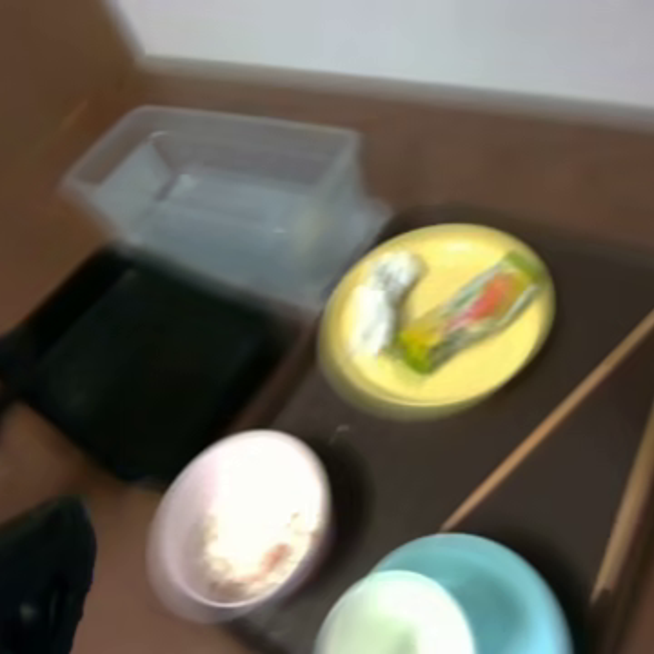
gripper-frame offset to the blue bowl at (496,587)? It's 69 millimeters to the right, 201 millimeters down and 169 millimeters forward.
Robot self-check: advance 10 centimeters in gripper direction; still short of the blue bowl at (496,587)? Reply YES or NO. YES
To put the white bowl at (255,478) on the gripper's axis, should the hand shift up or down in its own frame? Shift down.
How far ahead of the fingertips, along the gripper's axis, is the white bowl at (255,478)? That'd be 276 millimeters.
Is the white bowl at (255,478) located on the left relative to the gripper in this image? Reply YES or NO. YES
